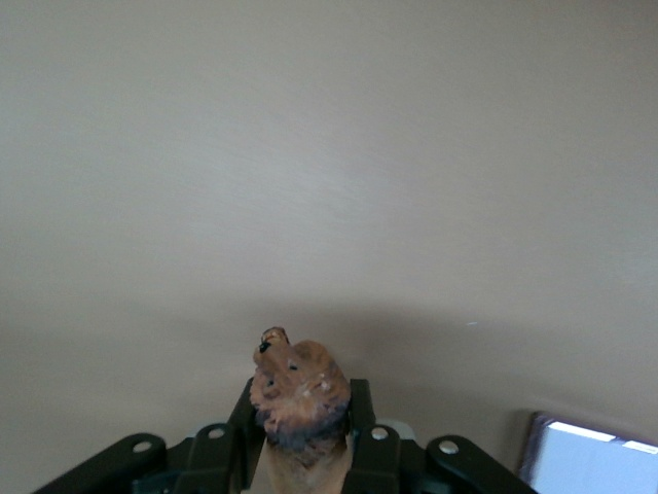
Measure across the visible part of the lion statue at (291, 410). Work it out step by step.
Physical span ≈ 3.0 cm
Edges: (256, 413), (347, 407)
Span in the image = √((347 - 256)² + (413 - 407)²) = 91 px
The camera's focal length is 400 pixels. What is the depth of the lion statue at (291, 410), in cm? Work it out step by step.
Depth = focal length × physical span / span in the image = 400 × 3.0 / 91 = 13.2 cm
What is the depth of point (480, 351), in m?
0.243
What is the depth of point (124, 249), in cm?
24.4
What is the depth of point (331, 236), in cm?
24.3
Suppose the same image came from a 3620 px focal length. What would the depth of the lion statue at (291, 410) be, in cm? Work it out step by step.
Depth = focal length × physical span / span in the image = 3620 × 3.0 / 91 = 119.3 cm
